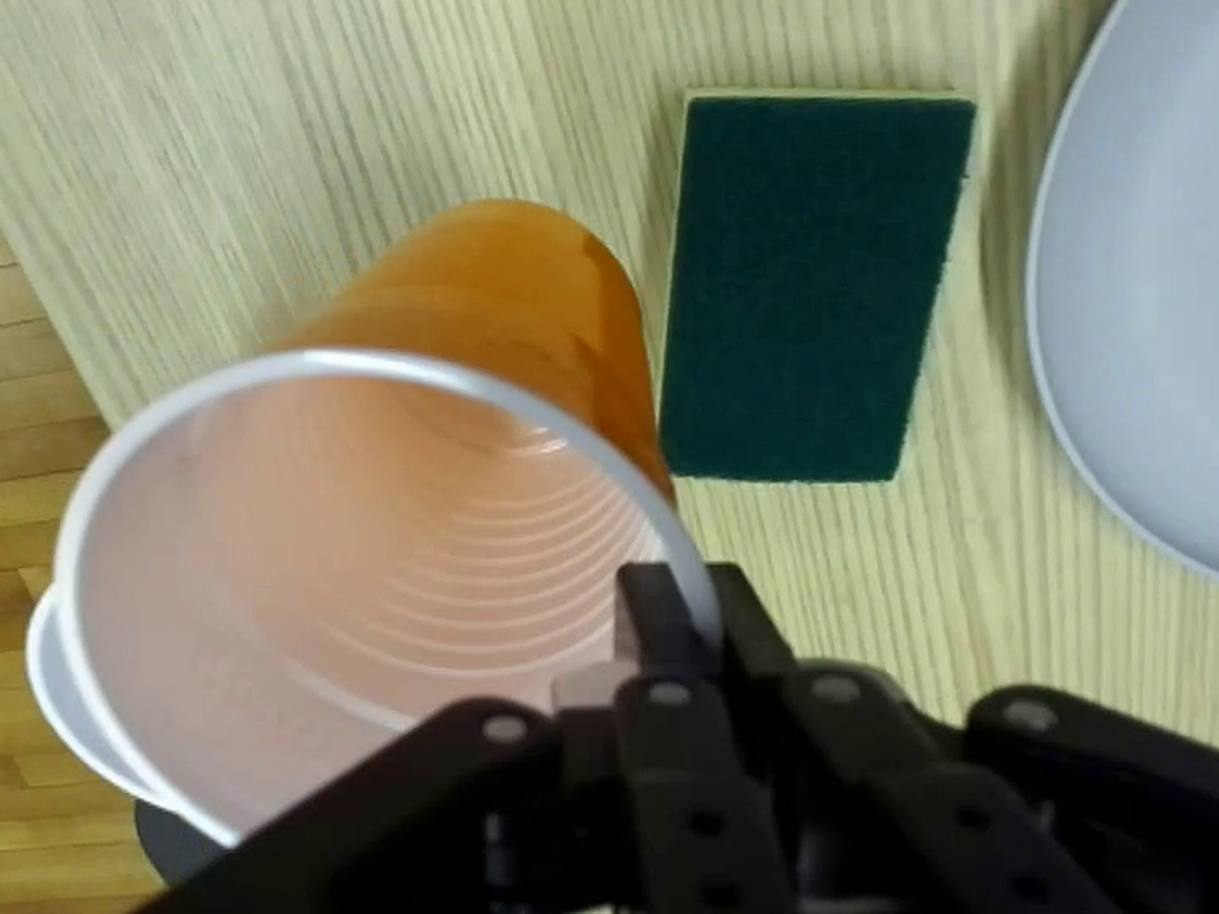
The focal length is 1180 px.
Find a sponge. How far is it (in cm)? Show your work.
Position in the image: (822, 171)
Opposite edges: (796, 480), (831, 94)
Apparent size = √((831 - 796)² + (480 - 94)²) = 388 px
Physical size ≈ 10.7 cm
Depth = focal length · physical size / apparent size = 1180 · 10.7 / 388 = 32.5 cm
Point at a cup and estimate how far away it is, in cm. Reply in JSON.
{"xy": [364, 515], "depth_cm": 22.2}
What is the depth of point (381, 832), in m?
0.104
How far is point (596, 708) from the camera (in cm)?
13.6
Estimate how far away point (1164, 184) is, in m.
0.301
